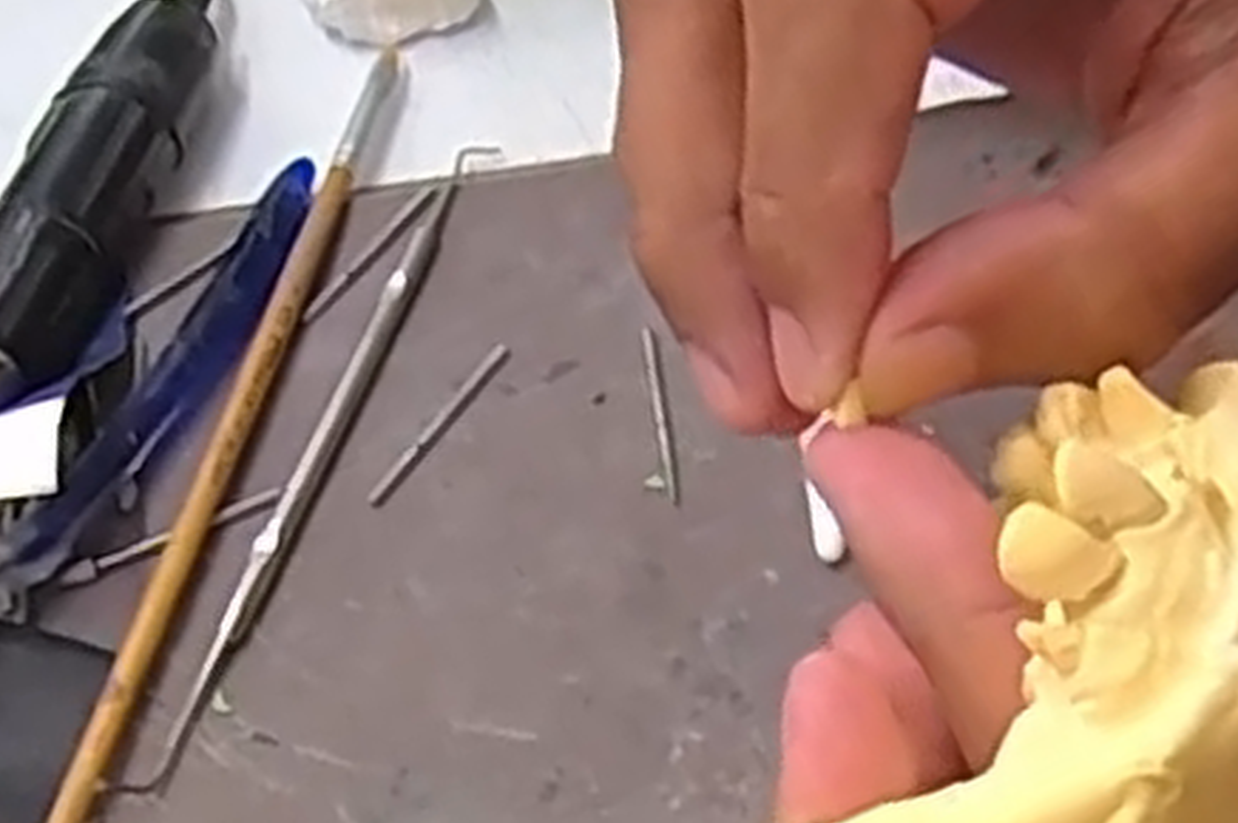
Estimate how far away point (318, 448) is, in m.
0.319
